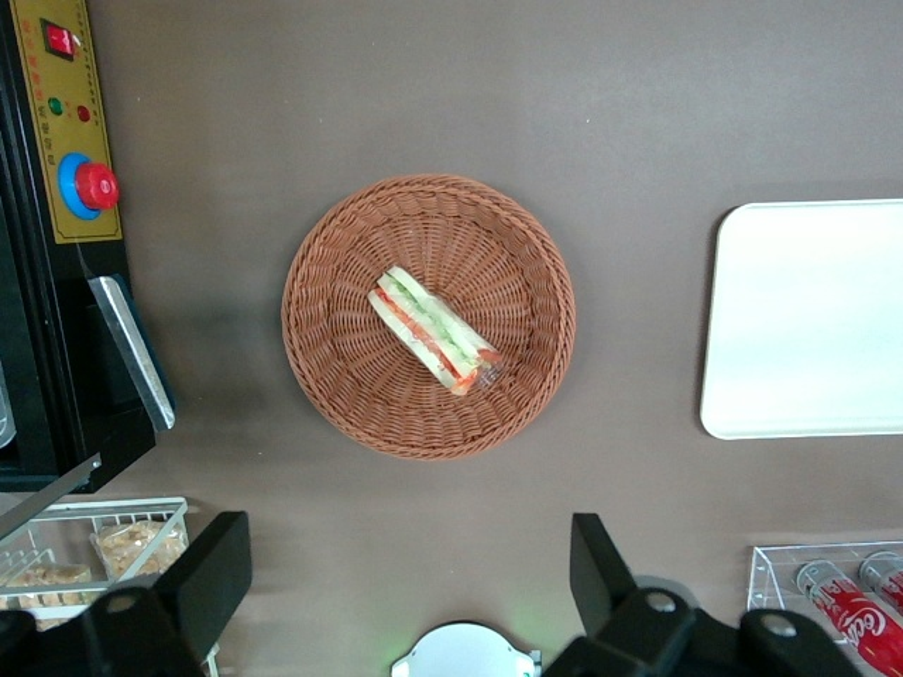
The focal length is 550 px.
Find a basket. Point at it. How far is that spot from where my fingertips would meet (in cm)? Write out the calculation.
Where the fingertips would meet: at (414, 521), depth ≈ 16.3 cm
Basket: at (352, 402), depth ≈ 59.2 cm
Forward = object depth − fingertip depth = 59.2 − 16.3 = 42.9 cm
Right of the fingertips ≈ -10.0 cm
Down from the fingertips ≈ 0.9 cm
Total distance = √(forward² + right² + down²) = √(42.9² + (-10.0)² + 0.9²) = 44.1 cm
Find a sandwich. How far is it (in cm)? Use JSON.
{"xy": [429, 332], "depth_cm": 50.9}
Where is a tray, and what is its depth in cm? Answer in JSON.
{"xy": [813, 319], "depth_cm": 59.9}
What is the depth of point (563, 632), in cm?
71.6
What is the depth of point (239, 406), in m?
0.63
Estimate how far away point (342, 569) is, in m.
0.69
